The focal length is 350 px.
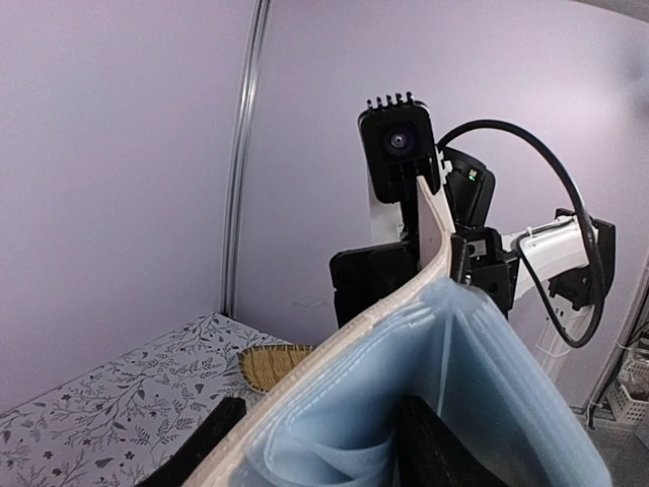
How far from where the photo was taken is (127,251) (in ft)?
2.059

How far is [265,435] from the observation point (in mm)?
65

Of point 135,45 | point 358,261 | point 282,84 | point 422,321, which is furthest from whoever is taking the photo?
point 282,84

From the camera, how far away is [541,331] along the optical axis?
2.121 ft

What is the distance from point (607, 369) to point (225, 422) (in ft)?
2.884

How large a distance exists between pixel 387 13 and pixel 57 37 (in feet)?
2.197

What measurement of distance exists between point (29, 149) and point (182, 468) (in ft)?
1.863

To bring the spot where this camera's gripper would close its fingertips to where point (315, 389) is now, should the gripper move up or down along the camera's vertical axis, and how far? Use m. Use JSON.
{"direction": "up", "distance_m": 0.018}

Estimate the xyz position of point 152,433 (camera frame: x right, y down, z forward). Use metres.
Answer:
(-0.284, 0.328, 0.472)

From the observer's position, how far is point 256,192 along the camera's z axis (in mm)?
889

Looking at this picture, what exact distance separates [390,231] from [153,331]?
726mm

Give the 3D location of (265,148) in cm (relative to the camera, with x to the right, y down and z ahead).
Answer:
(-14.3, -23.0, 85.6)

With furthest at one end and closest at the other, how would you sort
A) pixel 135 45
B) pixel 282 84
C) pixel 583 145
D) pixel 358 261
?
1. pixel 282 84
2. pixel 583 145
3. pixel 135 45
4. pixel 358 261

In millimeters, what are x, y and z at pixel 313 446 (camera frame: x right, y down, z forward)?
(-2, 50, 73)

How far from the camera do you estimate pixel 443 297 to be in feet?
0.291

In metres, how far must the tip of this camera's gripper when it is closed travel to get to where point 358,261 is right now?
0.102

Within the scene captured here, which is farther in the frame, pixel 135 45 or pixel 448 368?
pixel 135 45

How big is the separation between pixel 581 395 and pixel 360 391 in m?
0.883

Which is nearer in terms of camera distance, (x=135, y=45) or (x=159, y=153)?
(x=135, y=45)

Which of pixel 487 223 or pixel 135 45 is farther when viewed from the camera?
pixel 487 223

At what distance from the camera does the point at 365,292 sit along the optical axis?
0.624ft

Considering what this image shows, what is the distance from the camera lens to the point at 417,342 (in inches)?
3.43

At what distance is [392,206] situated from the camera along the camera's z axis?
19.4cm

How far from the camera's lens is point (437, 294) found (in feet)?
0.295

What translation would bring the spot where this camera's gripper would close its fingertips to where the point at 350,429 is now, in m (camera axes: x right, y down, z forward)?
(0.007, -0.003, -0.014)

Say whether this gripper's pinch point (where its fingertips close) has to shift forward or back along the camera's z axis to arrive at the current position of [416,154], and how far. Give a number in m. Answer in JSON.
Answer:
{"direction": "forward", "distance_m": 0.068}

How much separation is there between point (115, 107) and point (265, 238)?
0.504 metres
